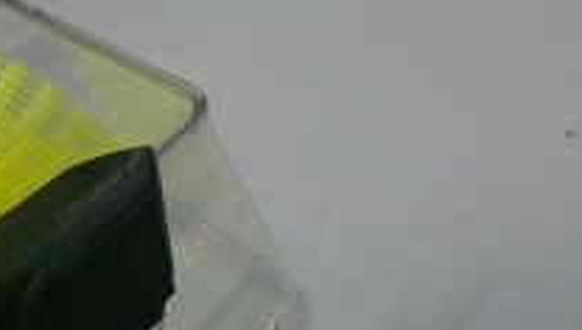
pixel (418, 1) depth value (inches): 10.9
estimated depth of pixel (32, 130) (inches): 7.7
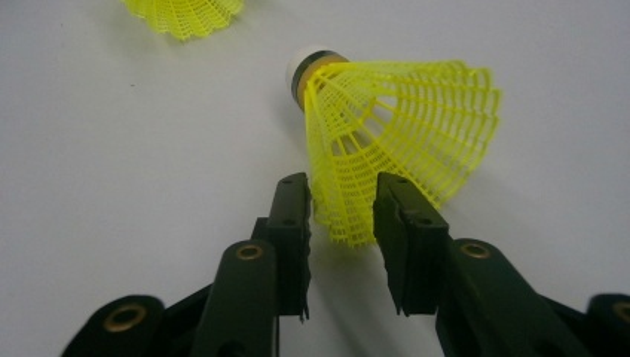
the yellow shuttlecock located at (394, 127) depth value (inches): 4.9
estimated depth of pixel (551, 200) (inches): 4.9
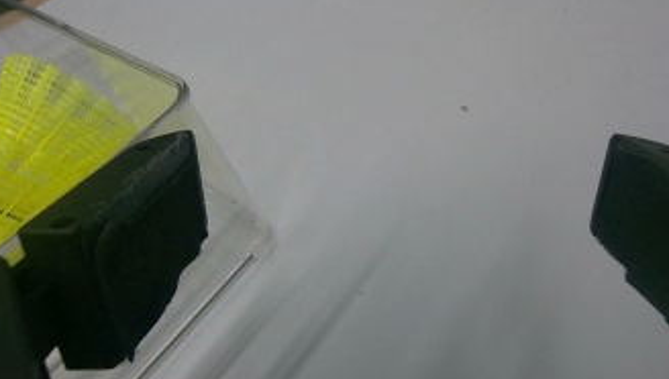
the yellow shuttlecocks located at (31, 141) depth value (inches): 7.3
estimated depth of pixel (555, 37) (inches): 8.5
